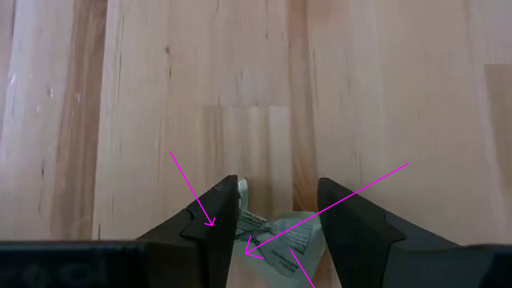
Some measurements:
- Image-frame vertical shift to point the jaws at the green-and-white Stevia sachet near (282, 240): down
